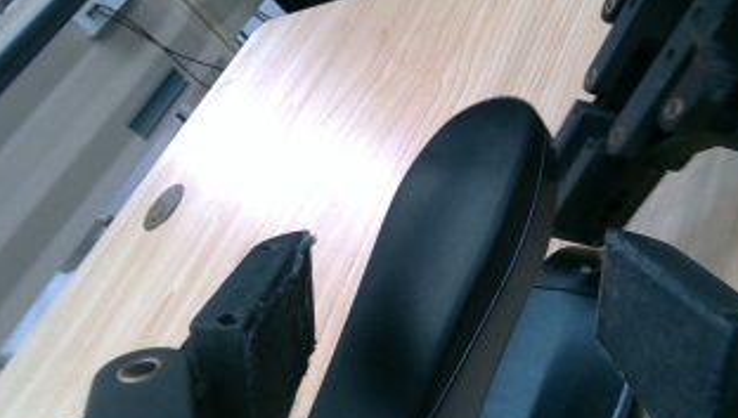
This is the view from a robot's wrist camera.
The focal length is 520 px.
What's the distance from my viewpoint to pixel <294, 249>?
Close to 9.6 cm.
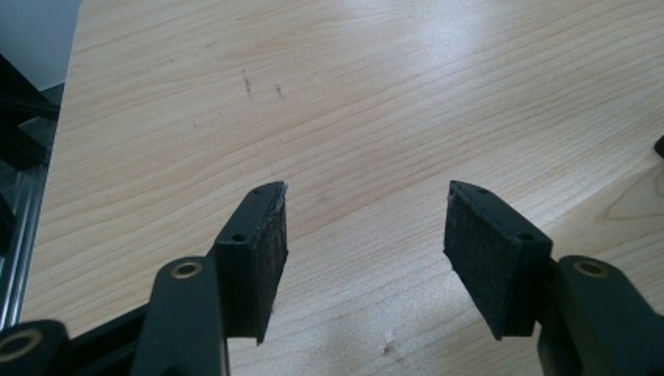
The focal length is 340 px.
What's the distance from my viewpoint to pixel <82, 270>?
Close to 18.7 cm.
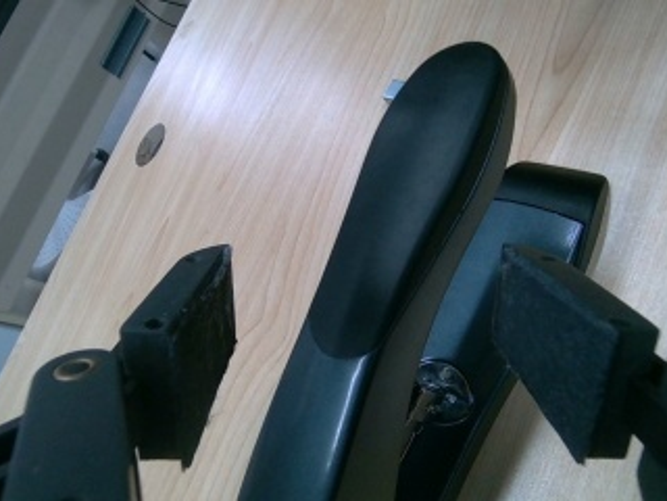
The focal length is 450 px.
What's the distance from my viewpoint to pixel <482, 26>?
Close to 25.7 cm.
